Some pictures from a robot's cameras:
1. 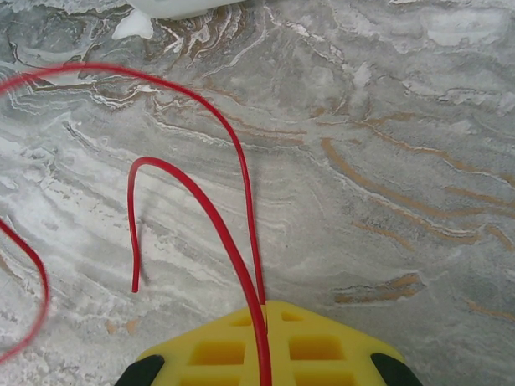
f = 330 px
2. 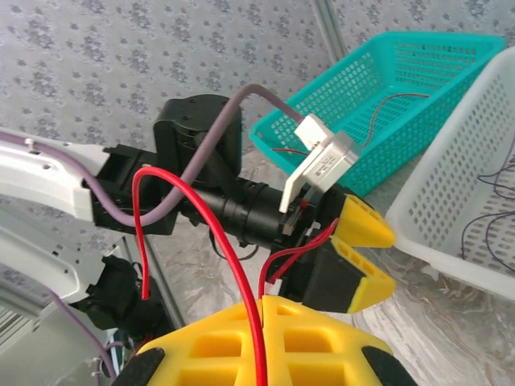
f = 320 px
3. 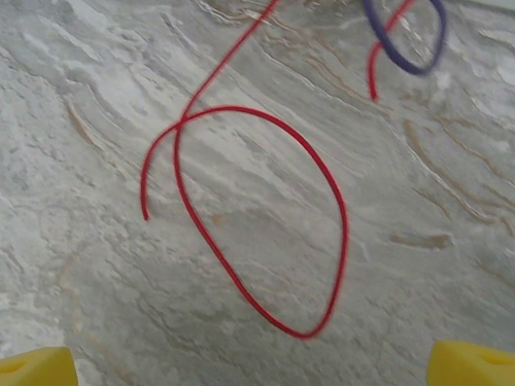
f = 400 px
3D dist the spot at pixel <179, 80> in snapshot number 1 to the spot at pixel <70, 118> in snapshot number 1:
51 mm
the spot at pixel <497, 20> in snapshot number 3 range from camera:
186 mm
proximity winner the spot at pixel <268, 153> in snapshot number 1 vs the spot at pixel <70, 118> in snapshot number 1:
The spot at pixel <268, 153> in snapshot number 1
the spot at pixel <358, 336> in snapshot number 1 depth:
70 mm
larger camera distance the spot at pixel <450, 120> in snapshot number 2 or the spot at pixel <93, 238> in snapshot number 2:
The spot at pixel <93, 238> in snapshot number 2
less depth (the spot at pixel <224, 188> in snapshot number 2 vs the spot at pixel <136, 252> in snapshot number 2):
The spot at pixel <224, 188> in snapshot number 2
